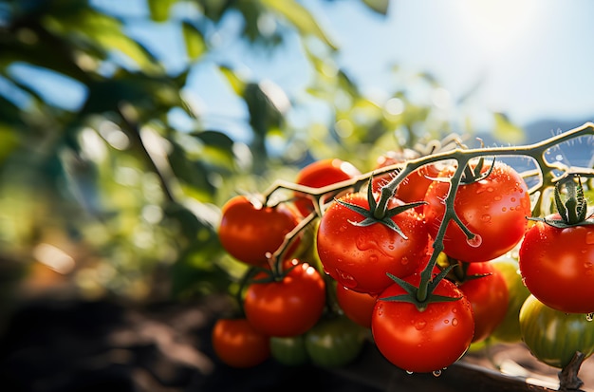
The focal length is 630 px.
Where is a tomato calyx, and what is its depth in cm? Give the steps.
Position in the image: (376, 214)
Opposite edges: (335, 200), (426, 203)
Span in pixels = sqrt((426 - 335)^2 + (203 - 200)^2) = 91 px
True span ≈ 3.5 cm
Depth = focal length * true span / span in pixels = 630 * 3.5 / 91 = 24.2 cm
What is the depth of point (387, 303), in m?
0.24
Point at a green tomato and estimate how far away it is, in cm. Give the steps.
Position in the image: (513, 300)
Opposite edges: (510, 256), (510, 342)
Span in pixels = 342 - 256 = 86 px
True span ≈ 4.0 cm
Depth = focal length * true span / span in pixels = 630 * 4.0 / 86 = 29.3 cm
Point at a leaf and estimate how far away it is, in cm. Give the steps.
Position in the image: (193, 41)
Opposite edges: (186, 22), (198, 56)
Span in pixels = sqrt((198 - 186)^2 + (56 - 22)^2) = 36 px
True span ≈ 3.4 cm
Depth = focal length * true span / span in pixels = 630 * 3.4 / 36 = 59.5 cm
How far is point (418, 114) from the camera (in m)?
0.69
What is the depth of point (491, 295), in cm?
27.5
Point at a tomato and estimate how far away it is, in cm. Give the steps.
Position in the image: (369, 246)
Opposite edges: (317, 241), (426, 251)
Span in pixels = sqrt((426 - 317)^2 + (251 - 241)^2) = 109 px
True span ≈ 4.2 cm
Depth = focal length * true span / span in pixels = 630 * 4.2 / 109 = 24.3 cm
